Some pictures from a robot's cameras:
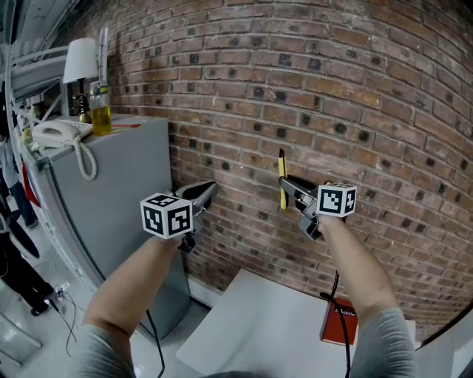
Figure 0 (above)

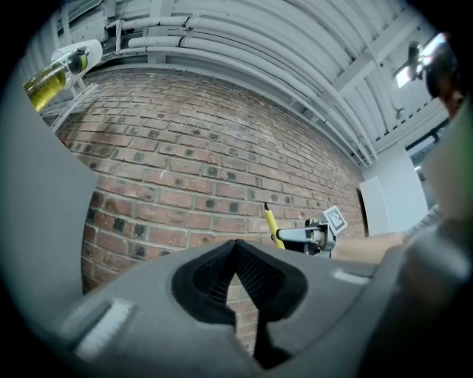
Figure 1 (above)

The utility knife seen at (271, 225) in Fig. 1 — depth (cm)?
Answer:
24.6 centimeters
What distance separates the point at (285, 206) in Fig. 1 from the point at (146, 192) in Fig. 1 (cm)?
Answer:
55.4 centimeters
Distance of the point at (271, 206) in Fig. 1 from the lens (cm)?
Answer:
45.2 centimeters
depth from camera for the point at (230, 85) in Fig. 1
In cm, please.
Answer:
73.1 centimeters
